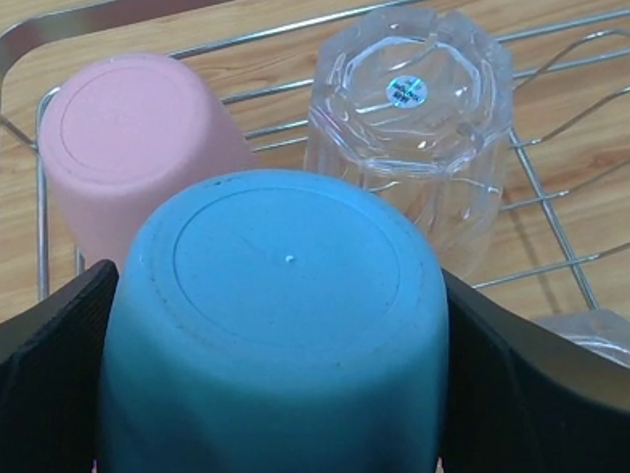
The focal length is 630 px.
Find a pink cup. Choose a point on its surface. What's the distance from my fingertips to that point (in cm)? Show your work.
Where the fingertips would meet: at (271, 286), depth: about 14.9 cm
Pink cup: at (134, 131), depth: about 17.7 cm
Ahead = object depth - fingertip depth = 17.7 - 14.9 = 2.8 cm
Right of the fingertips: about -3.9 cm
Down from the fingertips: about -4.0 cm
Straight-line distance = sqrt(ahead^2 + right^2 + down^2) = sqrt(2.8^2 + (-3.9)^2 + (-4.0)^2) = 6.2 cm
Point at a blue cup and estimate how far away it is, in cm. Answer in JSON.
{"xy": [274, 377], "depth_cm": 8.8}
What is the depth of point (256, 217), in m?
0.111
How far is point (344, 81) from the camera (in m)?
0.204
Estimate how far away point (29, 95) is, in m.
0.363
